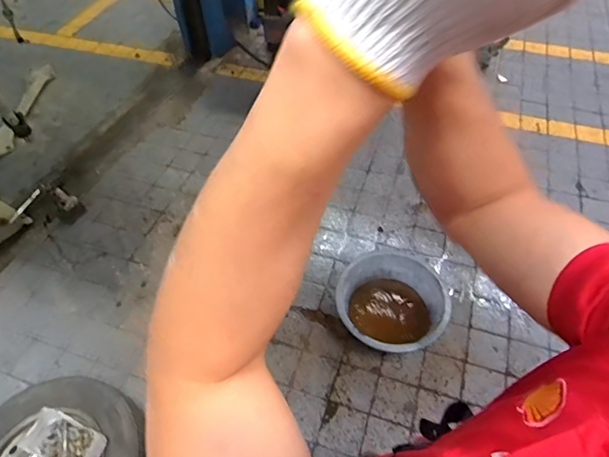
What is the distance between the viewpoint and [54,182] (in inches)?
80.29

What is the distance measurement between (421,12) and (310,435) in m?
1.587

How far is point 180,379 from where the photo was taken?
26.1cm

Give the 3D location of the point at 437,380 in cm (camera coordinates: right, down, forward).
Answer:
(50.7, 58.2, 163.1)

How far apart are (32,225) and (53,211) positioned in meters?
0.117

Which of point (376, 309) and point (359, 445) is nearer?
point (359, 445)

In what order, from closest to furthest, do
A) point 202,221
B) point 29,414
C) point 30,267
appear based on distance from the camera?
point 202,221, point 29,414, point 30,267

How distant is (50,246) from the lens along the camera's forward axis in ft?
6.923

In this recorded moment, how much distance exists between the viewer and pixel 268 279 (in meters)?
0.257

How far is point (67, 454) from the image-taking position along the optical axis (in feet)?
4.466

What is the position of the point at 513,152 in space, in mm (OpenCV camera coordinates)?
(180, -66, 368)

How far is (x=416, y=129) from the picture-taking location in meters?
0.360

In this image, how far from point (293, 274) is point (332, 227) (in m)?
1.843

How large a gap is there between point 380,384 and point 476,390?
1.164 ft

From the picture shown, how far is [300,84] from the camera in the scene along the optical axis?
20.8 centimetres

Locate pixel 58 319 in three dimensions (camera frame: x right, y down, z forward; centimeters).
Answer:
(-108.4, 40.2, 187.9)

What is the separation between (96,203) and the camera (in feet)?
7.547

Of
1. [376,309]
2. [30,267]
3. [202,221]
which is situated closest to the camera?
[202,221]

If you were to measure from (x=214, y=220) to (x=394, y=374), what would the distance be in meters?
1.572

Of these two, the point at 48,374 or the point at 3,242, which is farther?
the point at 3,242

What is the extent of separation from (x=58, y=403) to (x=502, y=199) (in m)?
1.668

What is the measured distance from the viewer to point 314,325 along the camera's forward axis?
5.841ft
